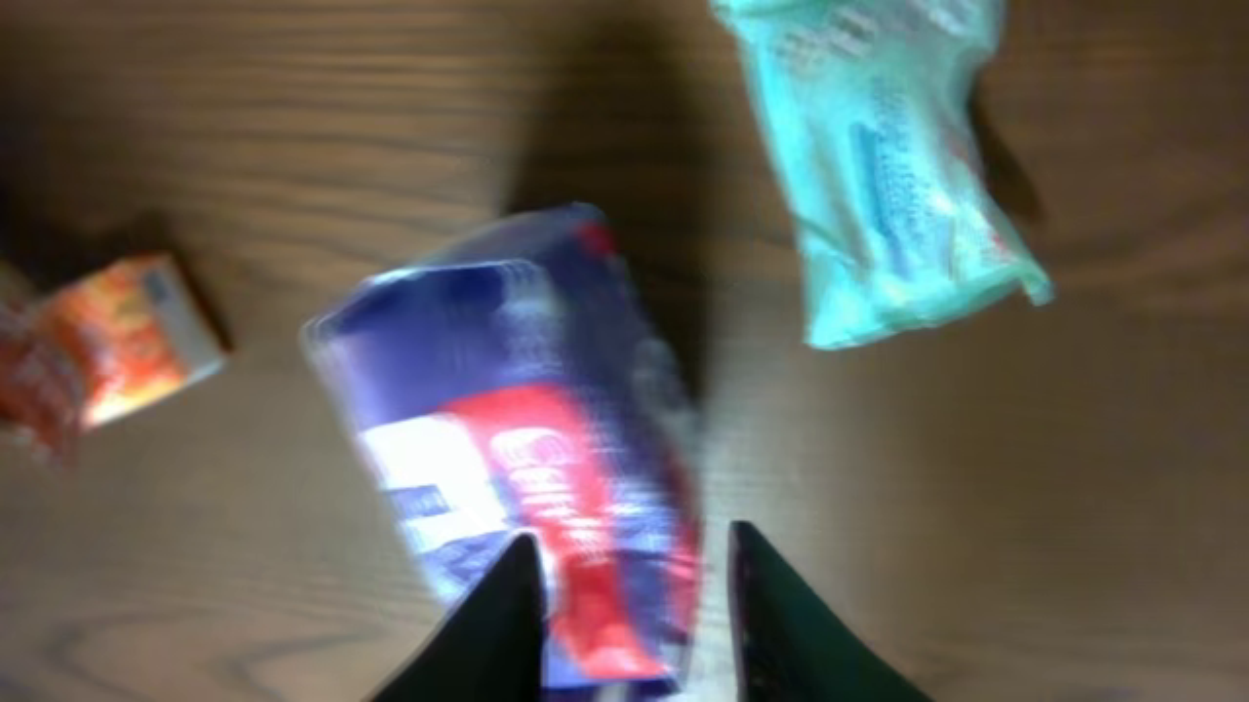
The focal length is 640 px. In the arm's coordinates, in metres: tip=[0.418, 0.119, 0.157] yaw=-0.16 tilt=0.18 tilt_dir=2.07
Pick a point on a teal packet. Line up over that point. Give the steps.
Teal packet: at (861, 65)
Where the gripper would land: (667, 318)
Offset right in the picture ≈ 0.057 m
Offset up in the picture ≈ 0.087 m
Picture right, in the arm's axes = (cos(yaw), sin(yaw)) = (cos(-0.16), sin(-0.16)) = (0.987, -0.159)
Picture up, in the arm's axes = (-sin(yaw), cos(yaw)) = (0.159, 0.987)
Move = offset right · picture right + offset up · picture up = 0.057 · (0.987, -0.159) + 0.087 · (0.159, 0.987) = (0.070, 0.077) m
Target = tip + move = (0.418, 0.119) + (0.070, 0.077) = (0.488, 0.196) m
Distance to move = √(0.070² + 0.077²) = 0.104 m
Lined up before the move (within 0.02 m)? 0.104 ≥ 0.02, so no
